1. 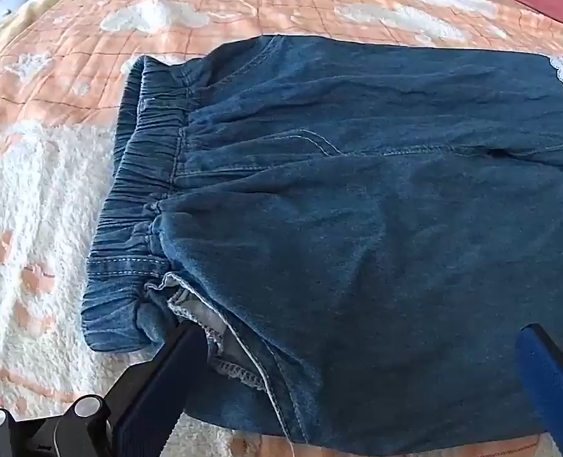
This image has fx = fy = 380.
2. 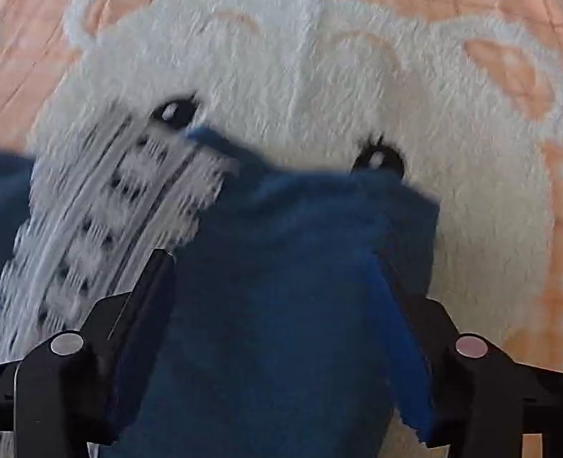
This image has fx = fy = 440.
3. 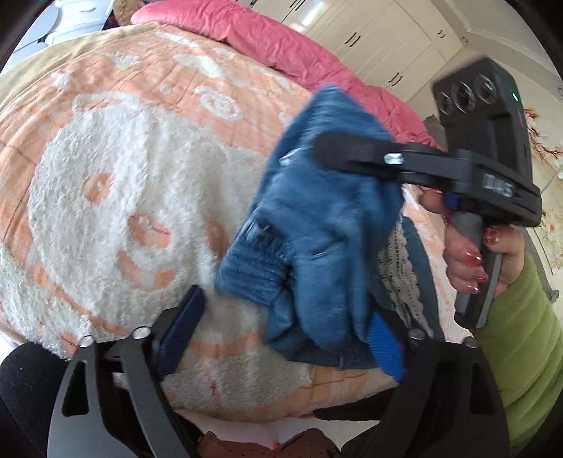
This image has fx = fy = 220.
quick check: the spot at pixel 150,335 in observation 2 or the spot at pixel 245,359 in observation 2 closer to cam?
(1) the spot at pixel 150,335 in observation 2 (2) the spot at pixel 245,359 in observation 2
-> (1)
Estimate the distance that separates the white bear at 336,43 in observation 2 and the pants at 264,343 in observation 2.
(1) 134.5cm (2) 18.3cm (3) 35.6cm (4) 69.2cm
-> (2)
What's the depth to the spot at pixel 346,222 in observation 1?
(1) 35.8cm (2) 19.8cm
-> (2)
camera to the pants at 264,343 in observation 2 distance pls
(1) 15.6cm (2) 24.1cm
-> (1)
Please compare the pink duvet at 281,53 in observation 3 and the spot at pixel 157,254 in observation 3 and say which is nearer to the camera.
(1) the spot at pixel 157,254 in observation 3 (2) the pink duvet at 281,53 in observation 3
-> (1)
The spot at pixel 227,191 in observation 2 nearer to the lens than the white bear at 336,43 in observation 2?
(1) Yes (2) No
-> (1)
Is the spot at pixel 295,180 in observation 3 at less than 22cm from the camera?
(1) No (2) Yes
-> (2)
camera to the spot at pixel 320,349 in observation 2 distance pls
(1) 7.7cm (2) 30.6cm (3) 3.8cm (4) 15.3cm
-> (4)
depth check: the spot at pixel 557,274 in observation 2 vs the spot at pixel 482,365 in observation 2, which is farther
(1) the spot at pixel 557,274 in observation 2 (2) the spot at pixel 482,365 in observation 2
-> (1)
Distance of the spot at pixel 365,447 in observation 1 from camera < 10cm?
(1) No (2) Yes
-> (1)
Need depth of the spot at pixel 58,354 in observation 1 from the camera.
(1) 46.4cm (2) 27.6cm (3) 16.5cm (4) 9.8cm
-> (3)
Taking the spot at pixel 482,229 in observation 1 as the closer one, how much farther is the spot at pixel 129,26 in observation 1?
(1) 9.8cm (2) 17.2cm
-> (2)
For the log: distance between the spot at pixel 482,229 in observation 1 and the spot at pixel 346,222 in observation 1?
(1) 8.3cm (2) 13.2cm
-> (1)
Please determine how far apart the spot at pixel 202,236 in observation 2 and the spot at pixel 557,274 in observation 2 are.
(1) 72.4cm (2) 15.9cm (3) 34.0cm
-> (2)
